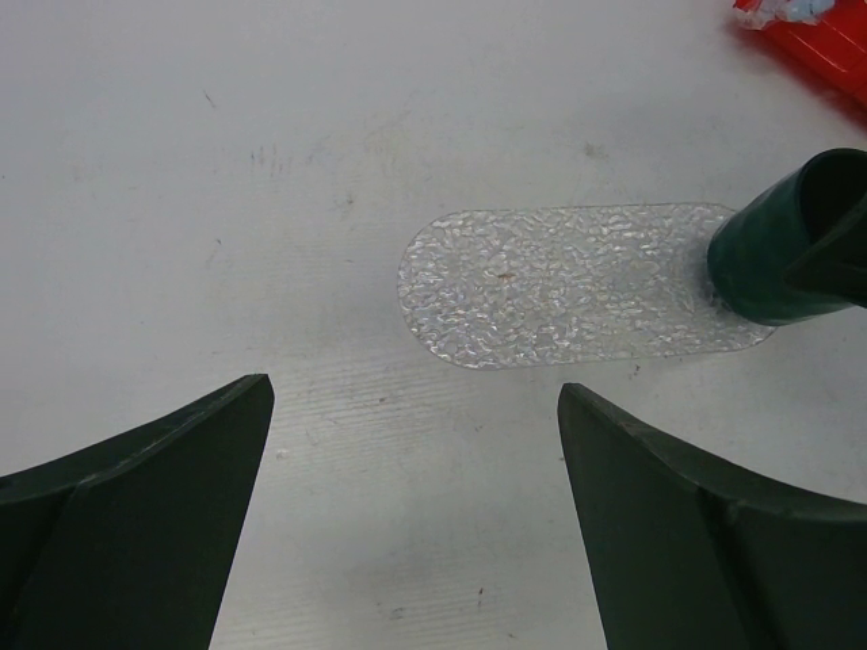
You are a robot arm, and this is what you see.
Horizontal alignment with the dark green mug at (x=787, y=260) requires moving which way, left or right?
Right for the dark green mug at (x=787, y=260).
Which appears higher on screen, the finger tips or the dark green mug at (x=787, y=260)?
In the frame, the dark green mug at (x=787, y=260) appears higher than the finger tips.
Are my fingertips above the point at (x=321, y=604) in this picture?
Yes.
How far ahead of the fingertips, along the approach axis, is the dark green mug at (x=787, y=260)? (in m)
0.142 metres along the approach axis.
